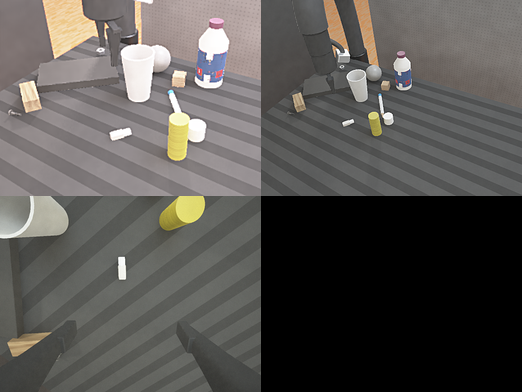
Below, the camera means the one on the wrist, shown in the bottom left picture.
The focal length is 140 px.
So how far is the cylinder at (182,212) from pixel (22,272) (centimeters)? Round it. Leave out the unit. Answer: 28
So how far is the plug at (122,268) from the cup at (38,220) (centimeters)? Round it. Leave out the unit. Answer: 14
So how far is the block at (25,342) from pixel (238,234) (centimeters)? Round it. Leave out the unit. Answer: 45
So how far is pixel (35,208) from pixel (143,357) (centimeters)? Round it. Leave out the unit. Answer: 32
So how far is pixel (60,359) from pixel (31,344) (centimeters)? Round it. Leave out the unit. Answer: 8
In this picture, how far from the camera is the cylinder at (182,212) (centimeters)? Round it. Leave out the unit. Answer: 16
